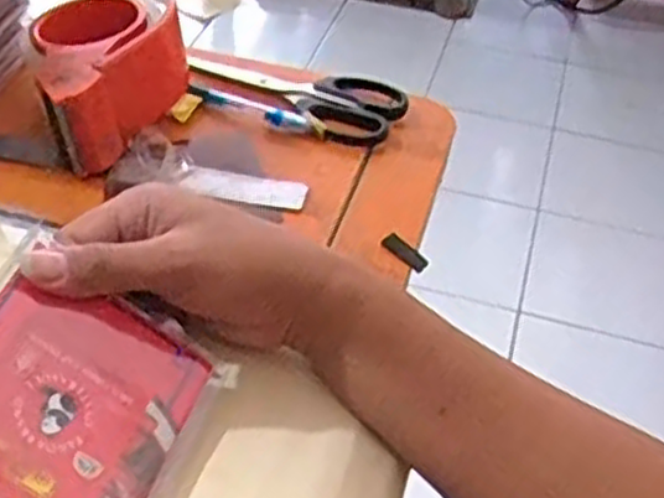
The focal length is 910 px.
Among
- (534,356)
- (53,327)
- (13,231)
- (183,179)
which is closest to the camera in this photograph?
(53,327)

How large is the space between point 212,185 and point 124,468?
23.5cm

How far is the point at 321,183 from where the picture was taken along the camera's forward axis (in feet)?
1.936

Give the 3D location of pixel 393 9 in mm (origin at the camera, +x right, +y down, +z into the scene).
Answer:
(165, -648, 2473)

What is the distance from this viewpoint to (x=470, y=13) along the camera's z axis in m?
2.593

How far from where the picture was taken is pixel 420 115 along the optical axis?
0.654 m

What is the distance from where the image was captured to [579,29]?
2.684 meters

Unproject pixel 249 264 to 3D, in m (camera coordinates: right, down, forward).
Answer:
(-0.038, 0.007, 0.421)

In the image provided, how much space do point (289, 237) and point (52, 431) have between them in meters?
0.140

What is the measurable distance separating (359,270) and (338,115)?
0.220 meters

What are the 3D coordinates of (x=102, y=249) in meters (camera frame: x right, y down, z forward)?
(-0.105, 0.000, 0.414)

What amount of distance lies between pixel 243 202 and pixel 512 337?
1.229m

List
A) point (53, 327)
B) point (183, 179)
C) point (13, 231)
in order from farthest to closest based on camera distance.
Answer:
point (183, 179) > point (13, 231) > point (53, 327)

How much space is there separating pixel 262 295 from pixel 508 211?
1687 mm

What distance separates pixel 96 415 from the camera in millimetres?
401

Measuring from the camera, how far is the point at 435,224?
6.964 ft

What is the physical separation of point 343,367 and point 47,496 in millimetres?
150

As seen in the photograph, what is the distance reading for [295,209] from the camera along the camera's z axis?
1.873 feet

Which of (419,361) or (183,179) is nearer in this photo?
(419,361)

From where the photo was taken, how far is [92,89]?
0.549 m

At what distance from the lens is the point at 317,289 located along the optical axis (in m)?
0.432

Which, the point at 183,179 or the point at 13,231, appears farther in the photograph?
the point at 183,179

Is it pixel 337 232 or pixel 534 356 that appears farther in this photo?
pixel 534 356
